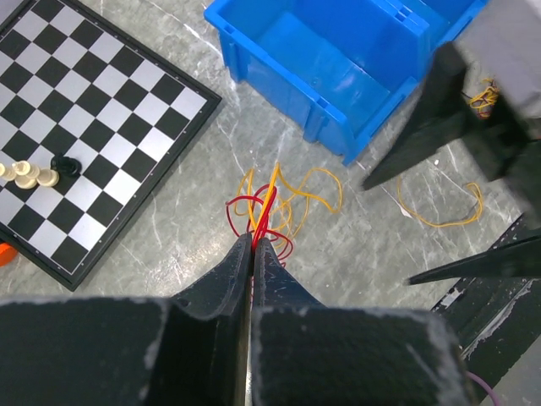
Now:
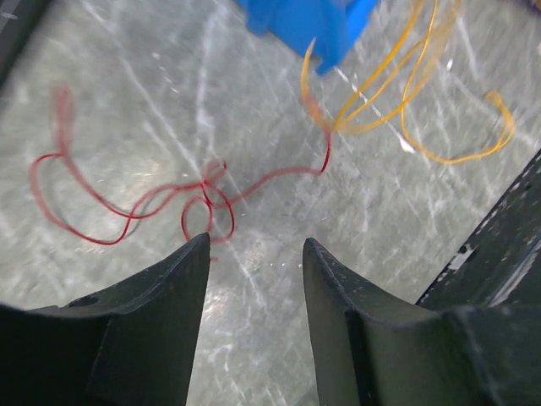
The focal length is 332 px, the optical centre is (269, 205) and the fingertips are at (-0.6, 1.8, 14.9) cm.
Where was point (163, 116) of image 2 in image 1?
[251, 185]
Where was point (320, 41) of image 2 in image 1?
[343, 146]
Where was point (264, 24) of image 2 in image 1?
[312, 137]
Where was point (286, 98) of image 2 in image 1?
[325, 178]
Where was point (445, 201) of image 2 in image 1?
[436, 253]
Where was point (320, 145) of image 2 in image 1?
[345, 208]
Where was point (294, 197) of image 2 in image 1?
[326, 239]
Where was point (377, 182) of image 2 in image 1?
[384, 235]
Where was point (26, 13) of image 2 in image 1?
[191, 131]
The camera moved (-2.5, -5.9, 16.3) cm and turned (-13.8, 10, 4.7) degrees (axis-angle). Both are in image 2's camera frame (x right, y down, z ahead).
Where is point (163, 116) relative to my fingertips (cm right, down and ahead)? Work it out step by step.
In image 1: (251, 185)
Lens distortion: small
With the camera's turn undone = (251, 185) rotated by (13.8, -10, -4.7) degrees = (184, 104)
Parallax in x = 184 - 163 = 21 px
Pixels from centre = 184 - 269 = -85 px
Depth = (focal length * move right - pixels from centre * move ahead) / parallax = (332 * (-2.5) - (-85) * 16.3) / 21 = (-830 - (-1385.5)) / 21 = 555.5 / 21 = 26.5 cm
Right of the camera = (x - centre x) * depth / focal length = (163 - 269) * 26.5 / 332 = -8.5 cm
Down from the camera = (y - centre y) * depth / focal length = (116 - 205) * 26.5 / 332 = -7.1 cm
From the fingertips = (right, down, depth) - fingertips = (-8.5, -7.1, 26.5) - (-0.6, 1.8, 14.9) = (-7.9, -8.9, 11.6) cm
Is that point where the fingertips would close? no
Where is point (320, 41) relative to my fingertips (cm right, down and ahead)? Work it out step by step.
In image 1: (343, 146)
Lens distortion: small
With the camera's turn undone = (343, 146) rotated by (13.8, -10, -4.7) degrees = (278, 56)
Parallax in x = 278 - 320 = -42 px
Pixels from centre = 278 - 269 = 9 px
Depth = (focal length * move right - pixels from centre * move ahead) / parallax = (332 * (-2.5) - 9 * 16.3) / (-42) = (-830 - 146.7) / (-42) = -976.7 / (-42) = 23.3 cm
Right of the camera = (x - centre x) * depth / focal length = (320 - 269) * 23.3 / 332 = 3.6 cm
Down from the camera = (y - centre y) * depth / focal length = (41 - 205) * 23.3 / 332 = -11.5 cm
From the fingertips = (right, down, depth) - fingertips = (3.6, -11.5, 23.3) - (-0.6, 1.8, 14.9) = (4.2, -13.3, 8.4) cm
Is that point where the fingertips would close? no
